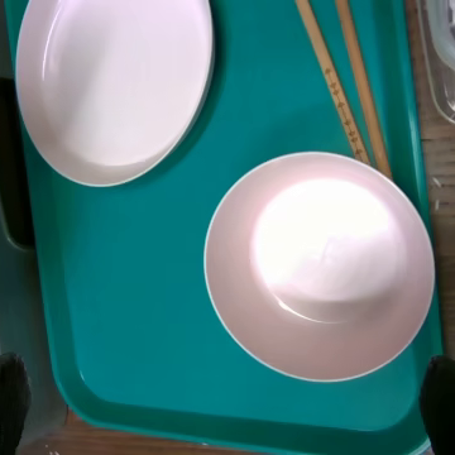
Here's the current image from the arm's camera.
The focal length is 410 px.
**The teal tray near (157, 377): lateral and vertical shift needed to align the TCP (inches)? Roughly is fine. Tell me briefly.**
Approximately 2 inches left and 7 inches down.

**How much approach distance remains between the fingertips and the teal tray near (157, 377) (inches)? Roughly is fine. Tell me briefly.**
It's 7 inches.

